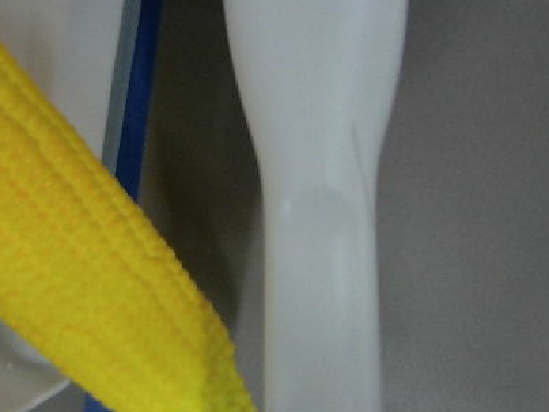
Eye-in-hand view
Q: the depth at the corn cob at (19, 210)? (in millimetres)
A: 154 millimetres
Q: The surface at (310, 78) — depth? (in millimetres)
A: 117 millimetres
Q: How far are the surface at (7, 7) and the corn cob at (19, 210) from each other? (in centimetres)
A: 7.1 centimetres
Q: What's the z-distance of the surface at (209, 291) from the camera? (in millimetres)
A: 214 millimetres
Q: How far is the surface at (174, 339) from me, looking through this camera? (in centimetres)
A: 16.7 centimetres
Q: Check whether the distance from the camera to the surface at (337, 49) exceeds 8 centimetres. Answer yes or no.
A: Yes
